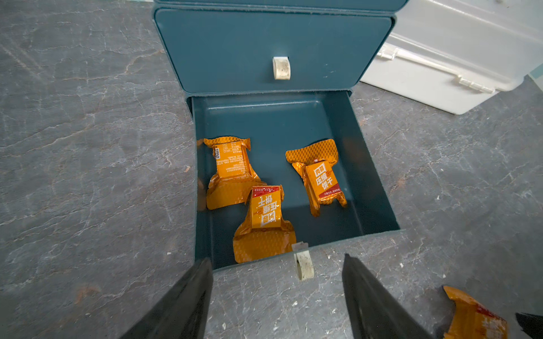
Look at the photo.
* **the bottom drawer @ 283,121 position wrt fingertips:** Right by 0.014 m / up by 0.014 m / forward by 0.214 m
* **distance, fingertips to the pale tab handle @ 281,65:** 0.145 m
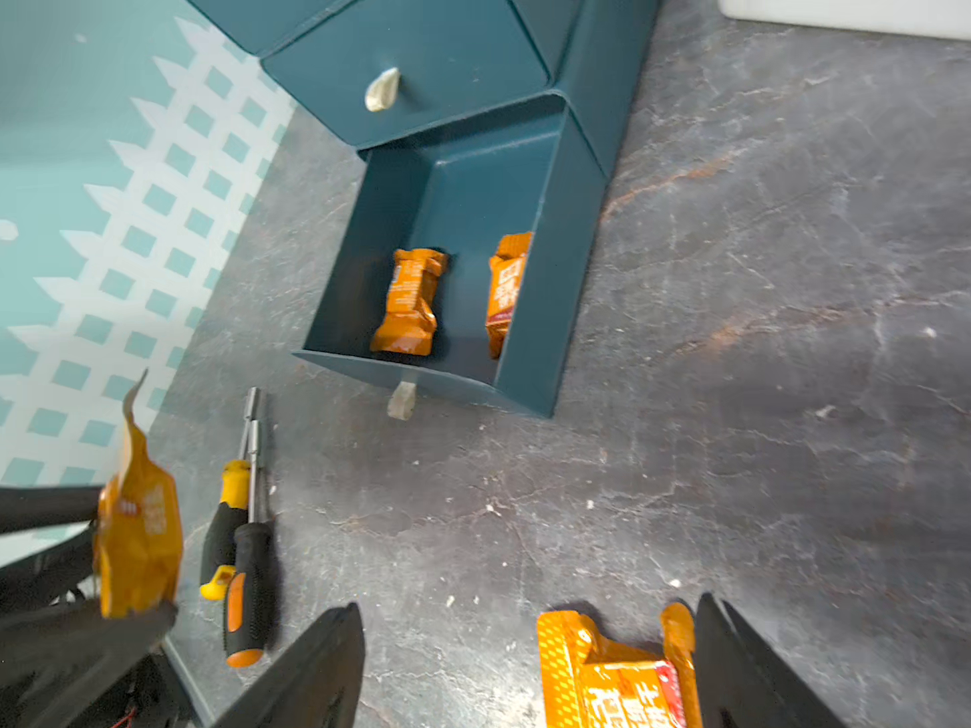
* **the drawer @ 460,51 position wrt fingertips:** Left by 0.034 m / up by 0.130 m / forward by 0.222 m
